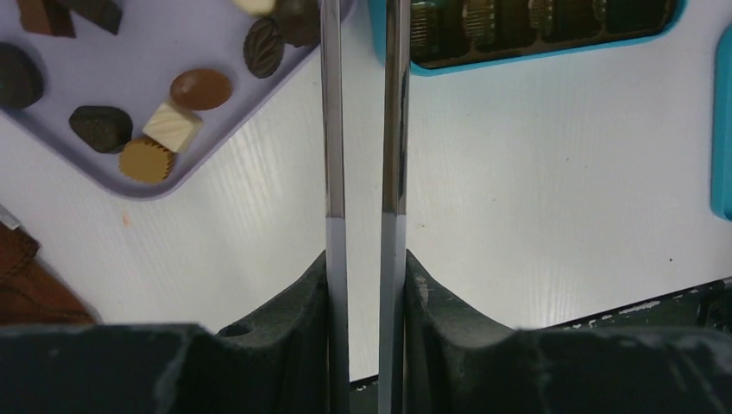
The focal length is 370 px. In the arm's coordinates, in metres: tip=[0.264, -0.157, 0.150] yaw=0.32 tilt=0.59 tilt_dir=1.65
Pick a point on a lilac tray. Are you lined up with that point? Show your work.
Lilac tray: at (181, 34)
Where the gripper would land: (338, 176)
Gap right in the picture ≈ -0.096 m
Gap up in the picture ≈ 0.096 m
Picture right, in the arm's axes = (cos(yaw), sin(yaw)) = (cos(0.32), sin(0.32)) = (0.949, 0.315)
Picture up, in the arm's axes = (-sin(yaw), cos(yaw)) = (-0.315, 0.949)
Move = gap right × picture right + gap up × picture up = -0.096 × (0.949, 0.315) + 0.096 × (-0.315, 0.949) = (-0.121, 0.061) m
Target = tip + move = (0.264, -0.157) + (-0.121, 0.061) = (0.143, -0.096) m
Length of the move = √((-0.121)² + 0.061²) = 0.136 m
Lined up (within 0.02 m)? 0.136 ≥ 0.02, so no
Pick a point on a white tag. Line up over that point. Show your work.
White tag: at (9, 220)
Where the gripper would land: (338, 176)
Gap right in the picture ≈ -0.221 m
Gap up in the picture ≈ -0.018 m
Picture right, in the arm's axes = (cos(yaw), sin(yaw)) = (cos(0.32), sin(0.32)) = (0.949, 0.315)
Picture up, in the arm's axes = (-sin(yaw), cos(yaw)) = (-0.315, 0.949)
Move = gap right × picture right + gap up × picture up = -0.221 × (0.949, 0.315) + (-0.018) × (-0.315, 0.949) = (-0.204, -0.087) m
Target = tip + move = (0.264, -0.157) + (-0.204, -0.087) = (0.060, -0.244) m
Length of the move = √((-0.204)² + (-0.087)²) = 0.222 m
Lined up already (within 0.02 m)? 0.222 ≥ 0.02, so no
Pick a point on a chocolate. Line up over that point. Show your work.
Chocolate: at (262, 43)
Where the gripper would land: (338, 176)
Gap right in the picture ≈ -0.045 m
Gap up in the picture ≈ 0.090 m
Picture right, in the arm's axes = (cos(yaw), sin(yaw)) = (cos(0.32), sin(0.32)) = (0.949, 0.315)
Picture up, in the arm's axes = (-sin(yaw), cos(yaw)) = (-0.315, 0.949)
Move = gap right × picture right + gap up × picture up = -0.045 × (0.949, 0.315) + 0.090 × (-0.315, 0.949) = (-0.071, 0.071) m
Target = tip + move = (0.264, -0.157) + (-0.071, 0.071) = (0.193, -0.086) m
Length of the move = √((-0.071)² + 0.071²) = 0.100 m
Lined up already (within 0.02 m)? 0.100 ≥ 0.02, so no
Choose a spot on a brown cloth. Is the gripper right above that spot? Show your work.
Brown cloth: at (36, 299)
Where the gripper would land: (338, 176)
Gap right in the picture ≈ -0.216 m
Gap up in the picture ≈ -0.077 m
Picture right, in the arm's axes = (cos(yaw), sin(yaw)) = (cos(0.32), sin(0.32)) = (0.949, 0.315)
Picture up, in the arm's axes = (-sin(yaw), cos(yaw)) = (-0.315, 0.949)
Move = gap right × picture right + gap up × picture up = -0.216 × (0.949, 0.315) + (-0.077) × (-0.315, 0.949) = (-0.181, -0.141) m
Target = tip + move = (0.264, -0.157) + (-0.181, -0.141) = (0.083, -0.298) m
Length of the move = √((-0.181)² + (-0.141)²) = 0.229 m
Lined up (within 0.02 m)? 0.229 ≥ 0.02, so no
